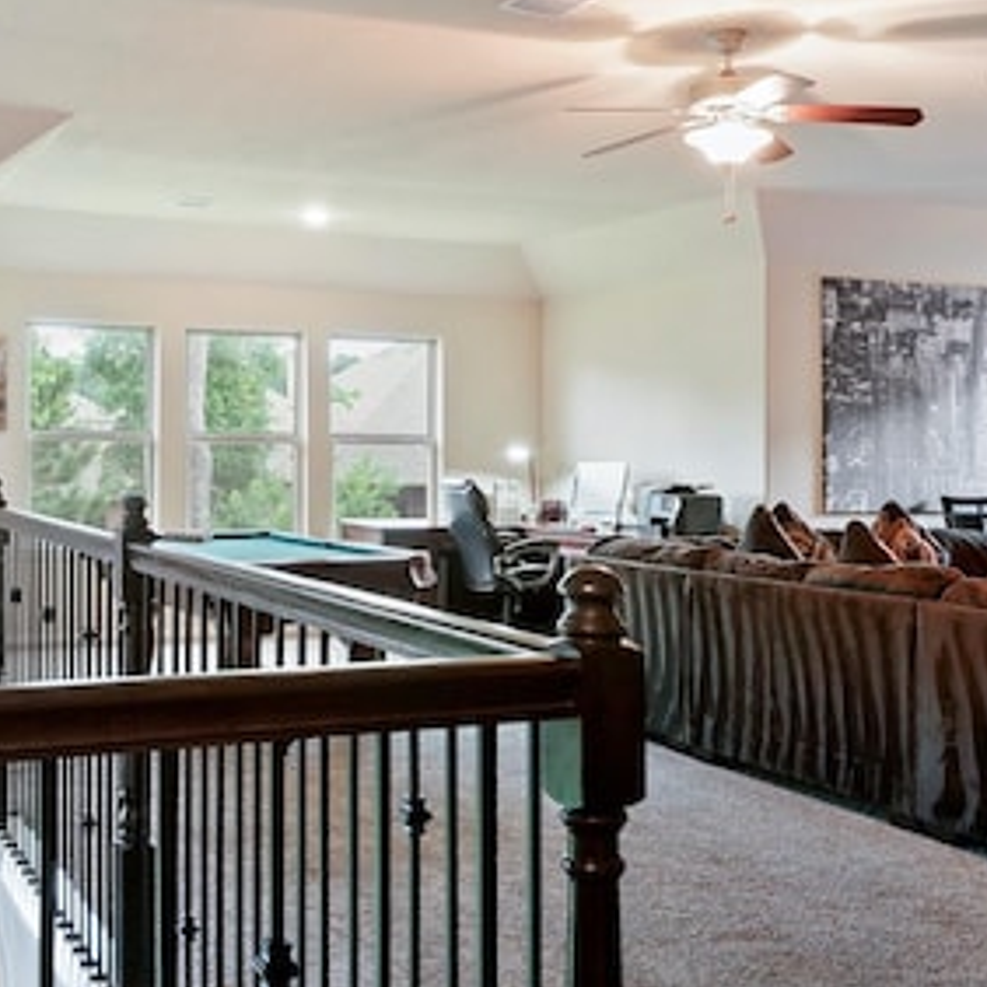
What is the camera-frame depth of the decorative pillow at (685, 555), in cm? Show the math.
Edges: (654, 553), (725, 555)
Physical size across the line of sight ≈ 29.2 cm
Apparent size = sqrt((725 - 654)^2 + (555 - 553)^2) = 71 px
Focal length ≈ 1260 px
Distance from the camera = focal length * physical size / apparent size = 1260 * 29.2 / 71 = 518.2 cm
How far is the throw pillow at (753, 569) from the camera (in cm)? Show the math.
Edges: (712, 561), (807, 572)
Physical size across the line of sight ≈ 36.0 cm
Apparent size = sqrt((807 - 712)^2 + (572 - 561)^2) = 96 px
Distance from the camera = focal length * physical size / apparent size = 1260 * 36.0 / 96 = 472.5 cm
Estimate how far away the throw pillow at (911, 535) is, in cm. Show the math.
Edges: (884, 502), (937, 565)
Physical size across the line of sight ≈ 38.8 cm
Apparent size = sqrt((937 - 884)^2 + (565 - 502)^2) = 82 px
Distance from the camera = focal length * physical size / apparent size = 1260 * 38.8 / 82 = 596.2 cm
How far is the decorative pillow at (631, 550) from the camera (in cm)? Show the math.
Edges: (588, 548), (661, 551)
Physical size across the line of sight ≈ 31.8 cm
Apparent size = sqrt((661 - 588)^2 + (551 - 548)^2) = 73 px
Distance from the camera = focal length * physical size / apparent size = 1260 * 31.8 / 73 = 548.9 cm
